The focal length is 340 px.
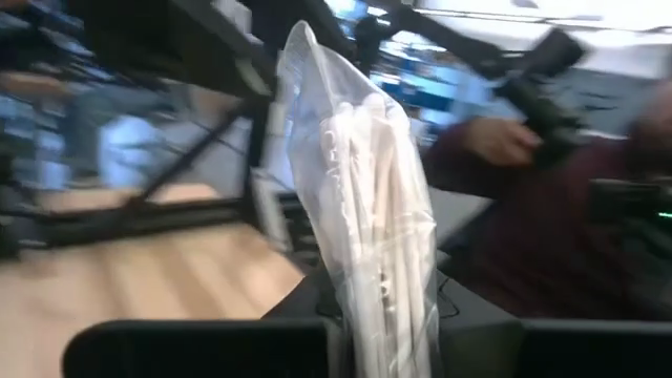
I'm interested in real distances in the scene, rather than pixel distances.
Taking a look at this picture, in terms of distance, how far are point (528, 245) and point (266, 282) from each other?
0.463m

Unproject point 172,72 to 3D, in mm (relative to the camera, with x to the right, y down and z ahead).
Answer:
(-62, -45, 128)

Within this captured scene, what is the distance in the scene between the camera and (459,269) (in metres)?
0.760

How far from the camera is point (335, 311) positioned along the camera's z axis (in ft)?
0.198

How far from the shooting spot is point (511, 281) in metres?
0.636

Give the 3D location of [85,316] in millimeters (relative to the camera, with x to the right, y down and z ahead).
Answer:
(-276, 136, 367)

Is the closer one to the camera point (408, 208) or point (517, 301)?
point (408, 208)

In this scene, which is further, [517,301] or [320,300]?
[517,301]

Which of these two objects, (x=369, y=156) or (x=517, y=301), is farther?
(x=517, y=301)

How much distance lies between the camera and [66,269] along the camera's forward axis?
429mm

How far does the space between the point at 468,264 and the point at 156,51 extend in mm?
735

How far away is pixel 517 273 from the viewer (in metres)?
0.628

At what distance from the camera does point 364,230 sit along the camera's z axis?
7.5 centimetres

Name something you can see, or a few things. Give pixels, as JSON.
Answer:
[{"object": "clear wrapper", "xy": [361, 180]}, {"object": "packet", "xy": [379, 314]}]

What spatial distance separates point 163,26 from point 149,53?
1.2cm

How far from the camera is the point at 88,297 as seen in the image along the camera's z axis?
393 millimetres

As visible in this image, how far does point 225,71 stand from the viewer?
0.402 ft
